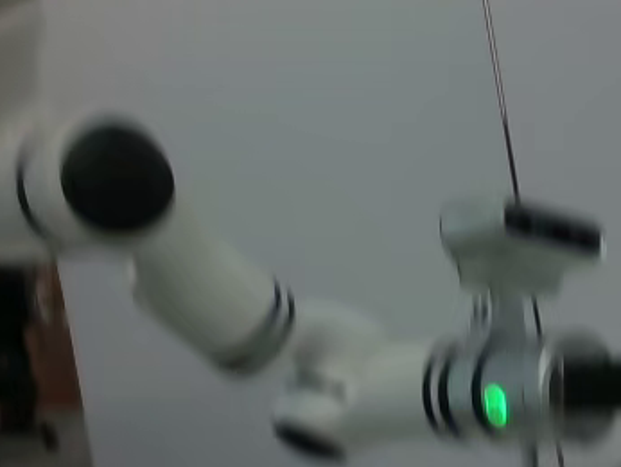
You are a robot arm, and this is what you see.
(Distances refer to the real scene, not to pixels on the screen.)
The distance separating the spot at pixel (225,128) and the spot at pixel (225,58) is roughly 56 mm.
The range from the camera to the spot at pixel (169,412) is 910 mm.
Checking the spot at pixel (225,58) against the spot at pixel (24,365), the one with less depth is the spot at pixel (225,58).
From where the picture was taken, the spot at pixel (149,369) is about 909 mm away.
The straight-line distance between the spot at pixel (533,13) and the spot at pixel (24,365) is 3302 mm.
From the viewpoint of this photo, the spot at pixel (607,24) is 841 mm away.
The spot at pixel (225,128) sits 878 mm from the camera.
